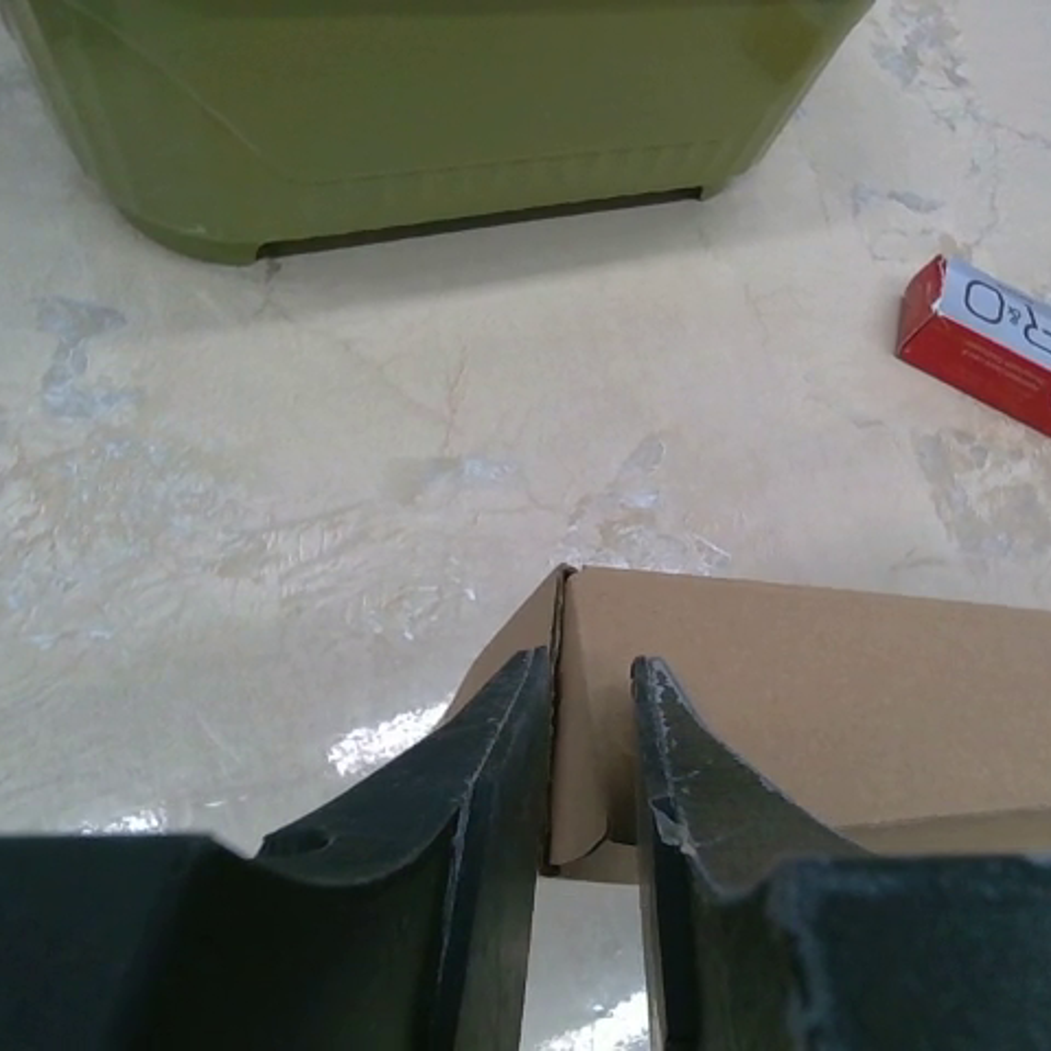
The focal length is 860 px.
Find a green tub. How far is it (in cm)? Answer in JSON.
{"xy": [244, 125], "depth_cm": 29.0}
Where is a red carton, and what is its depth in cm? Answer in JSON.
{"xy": [975, 333], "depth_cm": 44.9}
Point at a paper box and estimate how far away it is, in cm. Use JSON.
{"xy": [960, 728], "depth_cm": 17.0}
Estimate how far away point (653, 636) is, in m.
0.167
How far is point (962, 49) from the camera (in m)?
0.616
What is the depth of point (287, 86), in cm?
28.0
